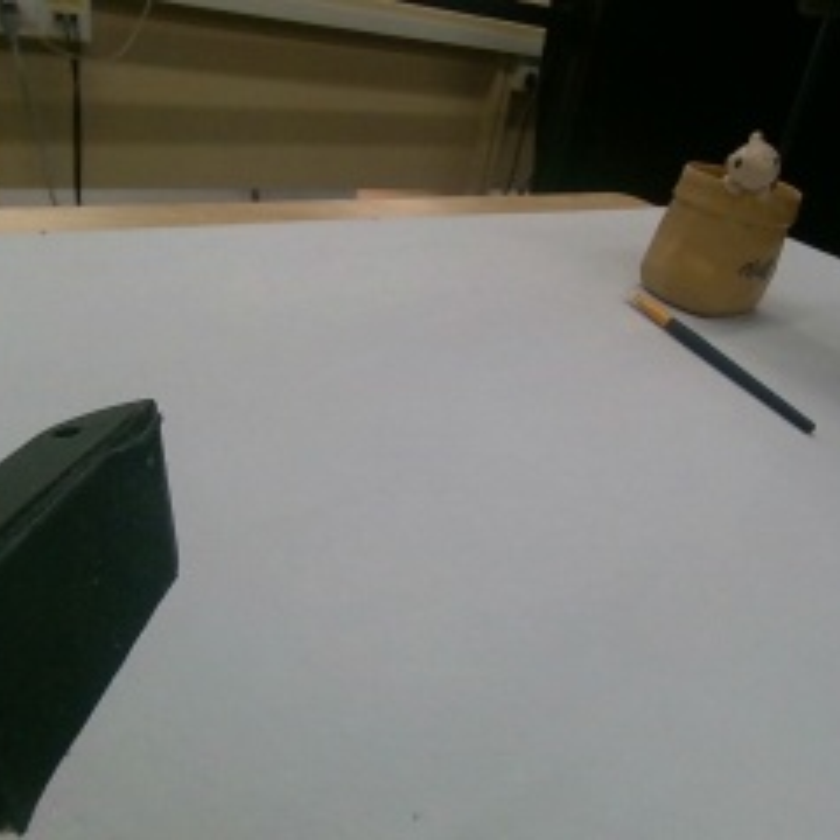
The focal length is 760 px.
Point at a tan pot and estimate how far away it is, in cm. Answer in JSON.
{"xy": [708, 260], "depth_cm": 44.4}
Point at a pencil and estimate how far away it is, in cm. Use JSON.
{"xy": [691, 341], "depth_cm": 40.9}
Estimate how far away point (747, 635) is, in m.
0.23
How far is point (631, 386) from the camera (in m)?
0.36
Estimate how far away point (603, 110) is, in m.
1.54
